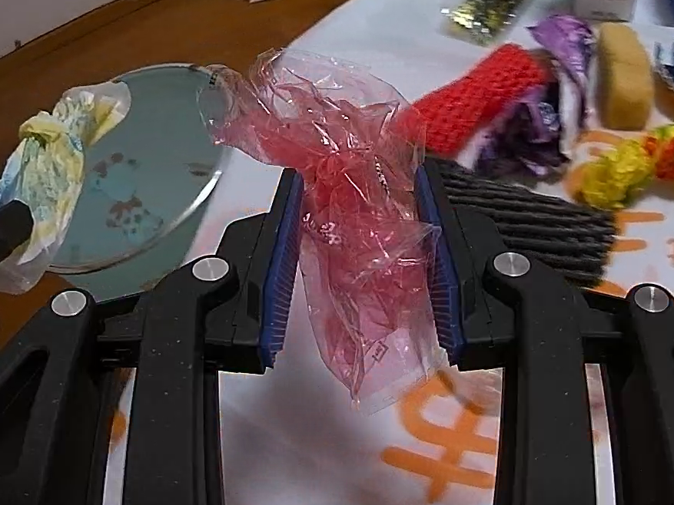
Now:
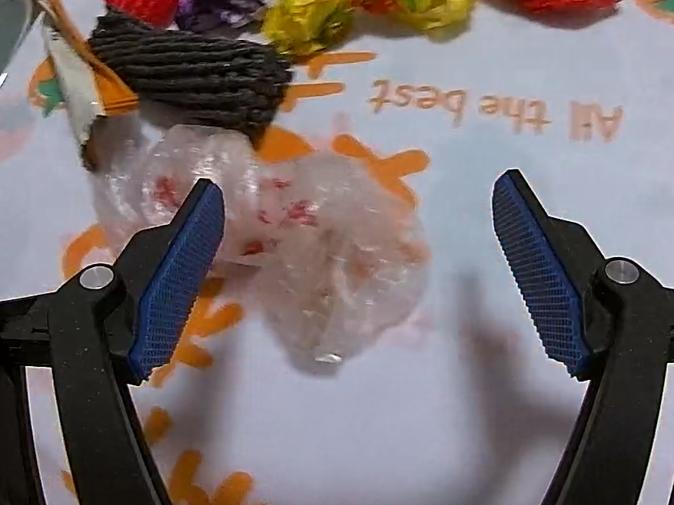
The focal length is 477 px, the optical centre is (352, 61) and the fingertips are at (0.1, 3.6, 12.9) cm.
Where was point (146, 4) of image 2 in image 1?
[446, 140]
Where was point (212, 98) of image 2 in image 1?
[574, 260]
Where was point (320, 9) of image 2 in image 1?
[635, 177]
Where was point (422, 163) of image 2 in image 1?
out of view
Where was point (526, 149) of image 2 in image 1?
out of view
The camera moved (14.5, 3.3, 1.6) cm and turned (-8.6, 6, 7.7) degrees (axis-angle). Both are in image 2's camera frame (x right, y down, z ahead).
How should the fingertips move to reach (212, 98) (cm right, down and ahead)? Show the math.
Same point in image 1: (574, 260)
Lens distortion: too large to triangulate
Estimated depth ≈ 18.9 cm
Right of the camera ≈ -5.7 cm
Down from the camera ≈ 1.5 cm
Offset = (right, down, depth) - fingertips = (-5.7, 1.5, 18.9) - (0.1, 3.6, 12.9) = (-5.8, -2.1, 6.0) cm
Between the fingers? no
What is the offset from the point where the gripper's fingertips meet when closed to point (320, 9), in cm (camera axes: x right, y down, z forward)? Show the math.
Same point in image 1: (635, 177)
Lens distortion: too large to triangulate
Estimated depth ≈ 21.8 cm
Right of the camera = (x - centre x) × depth / focal length = (320 - 352) × 21.8 / 477 = -1.5 cm
Down from the camera = (y - centre y) × depth / focal length = (9 - 61) × 21.8 / 477 = -2.4 cm
Offset = (right, down, depth) - fingertips = (-1.5, -2.4, 21.8) - (0.1, 3.6, 12.9) = (-1.6, -6.0, 8.9) cm
Between the fingers? no
